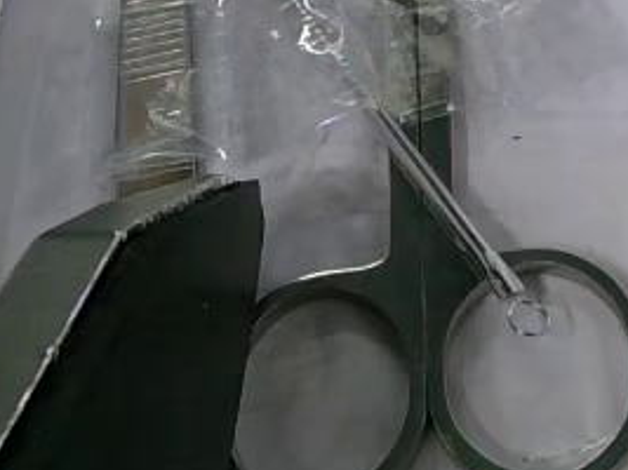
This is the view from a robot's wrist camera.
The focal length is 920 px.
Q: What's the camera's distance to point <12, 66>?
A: 141 mm or so.
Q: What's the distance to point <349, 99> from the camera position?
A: I'd say 124 mm.
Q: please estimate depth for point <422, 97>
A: It's 121 mm away.
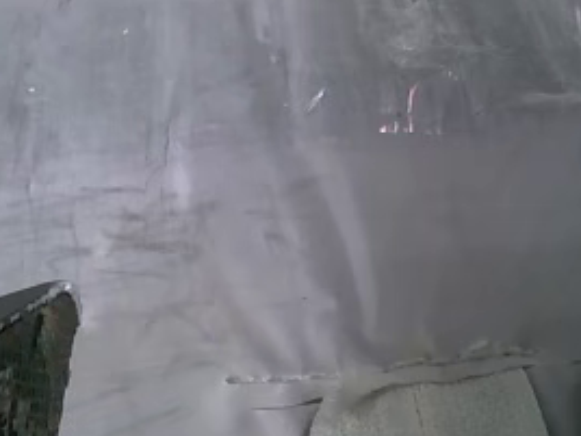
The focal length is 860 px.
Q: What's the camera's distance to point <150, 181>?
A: 121 mm or so.
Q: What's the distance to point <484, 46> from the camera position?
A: I'd say 129 mm.
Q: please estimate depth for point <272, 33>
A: It's 135 mm away.
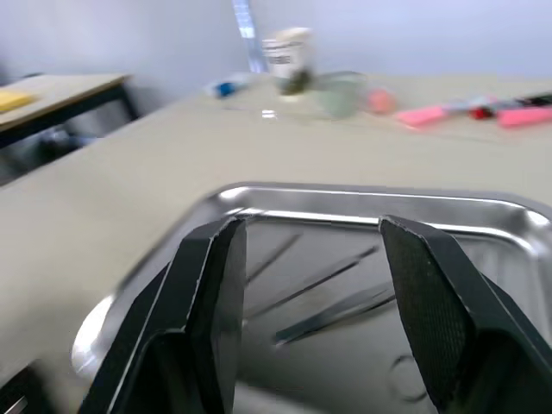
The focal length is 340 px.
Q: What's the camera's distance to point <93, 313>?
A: 235 mm or so.
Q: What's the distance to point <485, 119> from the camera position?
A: I'd say 409 mm.
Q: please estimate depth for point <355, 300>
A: It's 228 mm away.
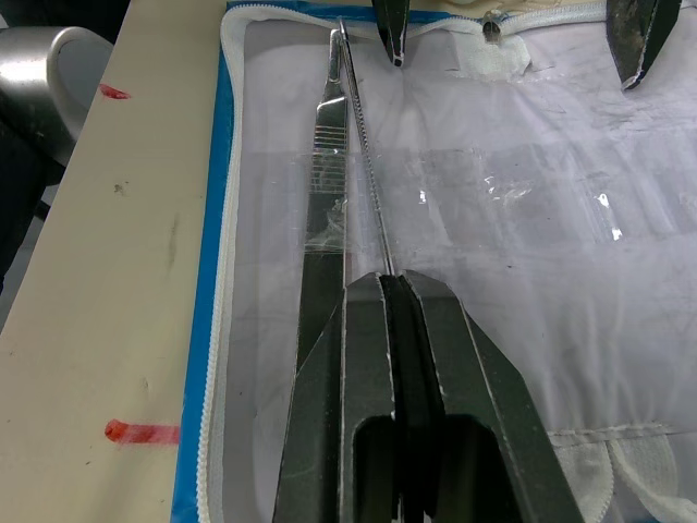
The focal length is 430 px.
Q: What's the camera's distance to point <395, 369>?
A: 65 mm or so.
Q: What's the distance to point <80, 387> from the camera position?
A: I'd say 97 mm.
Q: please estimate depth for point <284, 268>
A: It's 109 mm away.
